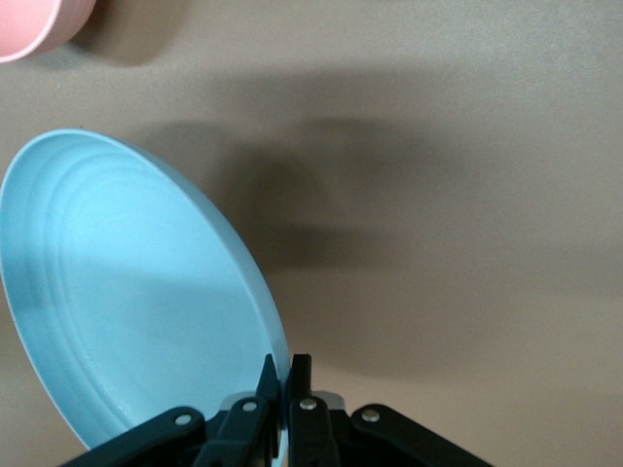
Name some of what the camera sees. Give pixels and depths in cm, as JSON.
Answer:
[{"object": "light blue plate", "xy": [135, 303], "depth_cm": 20.9}]

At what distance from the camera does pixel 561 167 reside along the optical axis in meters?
0.222

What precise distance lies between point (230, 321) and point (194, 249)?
3.9 centimetres

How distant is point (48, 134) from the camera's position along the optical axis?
0.161m

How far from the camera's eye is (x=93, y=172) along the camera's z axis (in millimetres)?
180

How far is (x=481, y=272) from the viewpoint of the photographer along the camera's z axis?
0.846ft

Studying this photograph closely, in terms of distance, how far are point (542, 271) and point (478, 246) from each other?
0.045 metres

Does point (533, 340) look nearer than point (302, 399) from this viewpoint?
No

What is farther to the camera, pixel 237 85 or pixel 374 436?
pixel 237 85

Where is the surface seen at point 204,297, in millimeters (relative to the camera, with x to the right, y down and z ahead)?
(-53, 31, 185)

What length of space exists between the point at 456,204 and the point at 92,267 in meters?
0.222

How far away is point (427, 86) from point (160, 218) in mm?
167

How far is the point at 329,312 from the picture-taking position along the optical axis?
30.1cm

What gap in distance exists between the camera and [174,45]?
0.249 meters

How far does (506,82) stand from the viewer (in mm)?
212

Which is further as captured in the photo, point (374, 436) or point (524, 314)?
point (524, 314)

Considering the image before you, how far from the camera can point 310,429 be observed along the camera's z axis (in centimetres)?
10.0

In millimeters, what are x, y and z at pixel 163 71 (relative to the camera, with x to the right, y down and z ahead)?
(-104, -113, 258)
